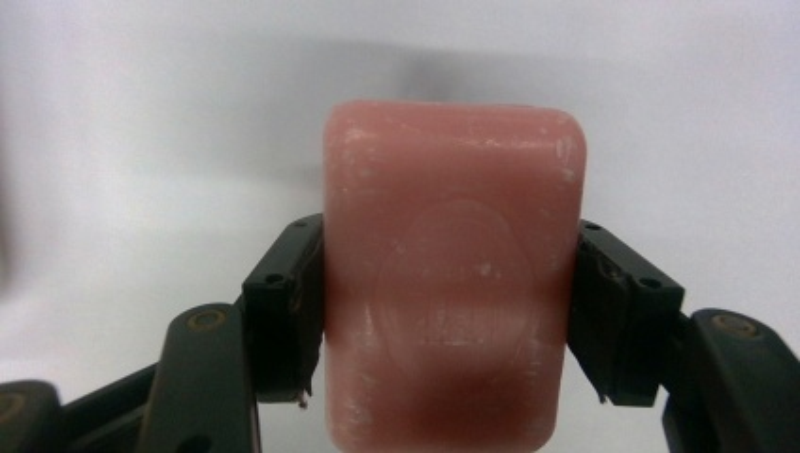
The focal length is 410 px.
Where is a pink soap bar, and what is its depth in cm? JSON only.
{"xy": [453, 178], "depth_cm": 7.3}
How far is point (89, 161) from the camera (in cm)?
12.8
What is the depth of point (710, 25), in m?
0.14
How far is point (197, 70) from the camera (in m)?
0.13
